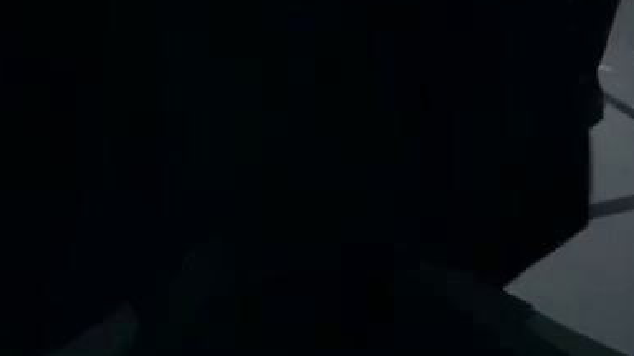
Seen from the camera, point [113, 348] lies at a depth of 6.1 cm.
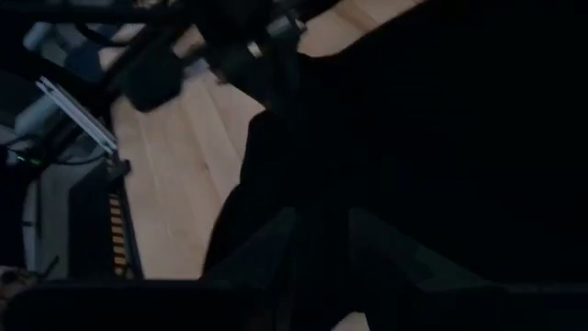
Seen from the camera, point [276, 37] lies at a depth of 21.6 cm.
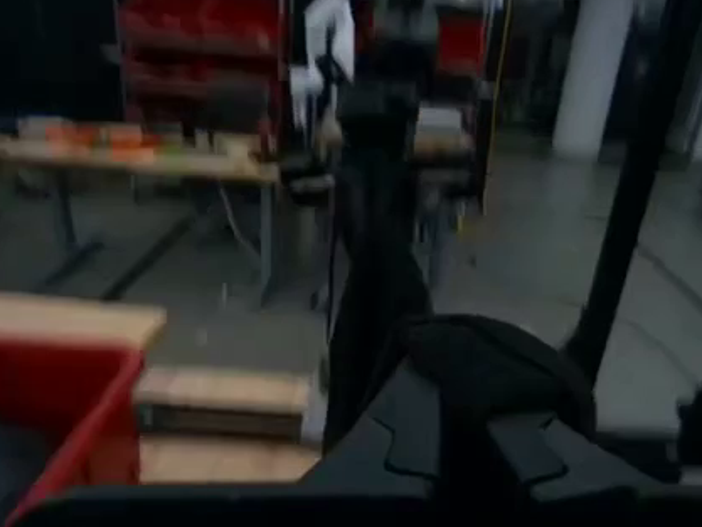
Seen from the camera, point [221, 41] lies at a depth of 390.4 cm.
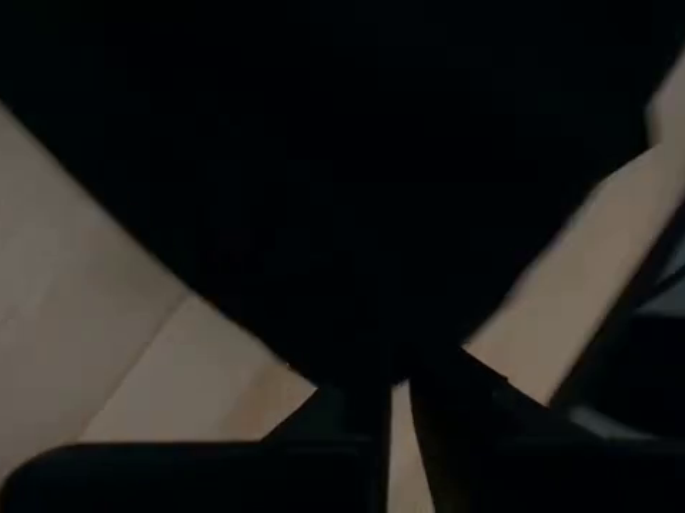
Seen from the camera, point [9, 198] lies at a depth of 18.2 cm.
